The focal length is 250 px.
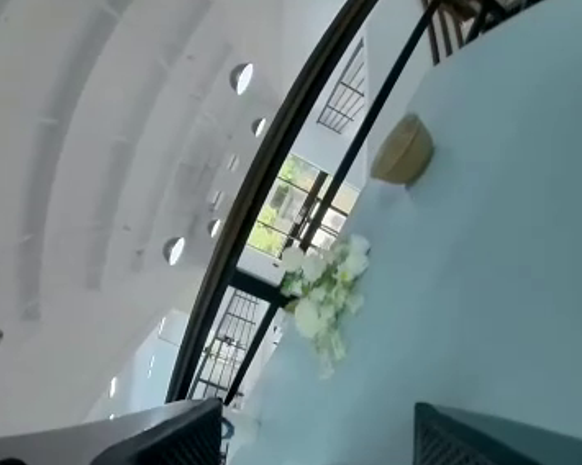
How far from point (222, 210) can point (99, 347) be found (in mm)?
4498

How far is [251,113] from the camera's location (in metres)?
6.209

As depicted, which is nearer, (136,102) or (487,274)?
(487,274)

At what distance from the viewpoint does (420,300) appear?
211mm

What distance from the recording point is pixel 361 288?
33.2 cm

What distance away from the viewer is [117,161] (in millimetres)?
3629

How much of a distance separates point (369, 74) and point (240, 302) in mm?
6088

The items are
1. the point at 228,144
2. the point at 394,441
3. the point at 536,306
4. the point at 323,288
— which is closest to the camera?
the point at 536,306

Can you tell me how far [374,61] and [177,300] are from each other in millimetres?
5712

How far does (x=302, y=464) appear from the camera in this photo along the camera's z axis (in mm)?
228

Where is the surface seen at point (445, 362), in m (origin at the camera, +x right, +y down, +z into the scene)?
(0.115, 0.093, 0.146)

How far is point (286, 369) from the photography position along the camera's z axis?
465 mm

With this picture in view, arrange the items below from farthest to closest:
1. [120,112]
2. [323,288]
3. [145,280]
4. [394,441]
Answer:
[145,280] > [120,112] > [323,288] > [394,441]

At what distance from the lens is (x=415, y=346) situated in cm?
18.4

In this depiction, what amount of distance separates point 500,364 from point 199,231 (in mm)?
7312

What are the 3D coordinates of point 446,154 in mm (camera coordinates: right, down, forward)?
(198, -109, 290)

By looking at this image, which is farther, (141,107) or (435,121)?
(141,107)

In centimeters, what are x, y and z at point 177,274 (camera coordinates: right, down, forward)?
(-300.6, 101.8, 626.2)

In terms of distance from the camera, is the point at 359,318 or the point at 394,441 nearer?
the point at 394,441

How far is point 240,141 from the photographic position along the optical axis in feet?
20.837

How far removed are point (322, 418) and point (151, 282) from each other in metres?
6.132

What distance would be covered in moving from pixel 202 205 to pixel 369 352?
272.24 inches

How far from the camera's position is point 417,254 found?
253 mm
